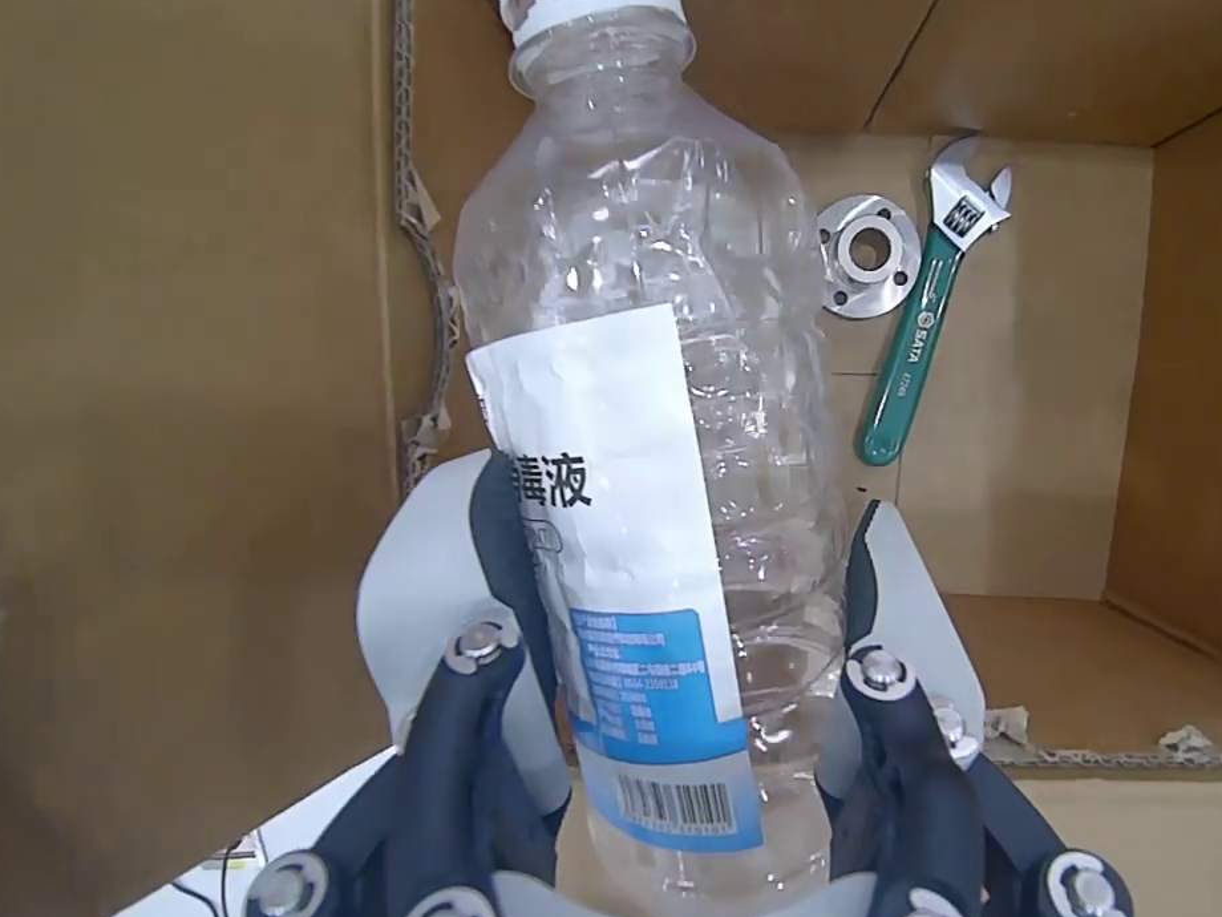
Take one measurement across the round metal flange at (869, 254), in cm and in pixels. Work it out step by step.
True size ≈ 5.4 cm
Endpoints: (866, 194), (874, 316)
Size in the image = √((874 − 866)² + (316 − 194)²) = 122 px
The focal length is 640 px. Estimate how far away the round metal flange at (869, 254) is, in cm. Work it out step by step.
Distance from the camera = focal length × true size ÷ size in the image = 640 × 5.4 ÷ 122 = 28.3 cm
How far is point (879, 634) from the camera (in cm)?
9.8
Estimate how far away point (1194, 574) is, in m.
0.258
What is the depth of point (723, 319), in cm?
9.3
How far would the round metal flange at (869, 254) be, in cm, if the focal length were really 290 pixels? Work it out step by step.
Distance from the camera = focal length × true size ÷ size in the image = 290 × 5.4 ÷ 122 = 12.8 cm
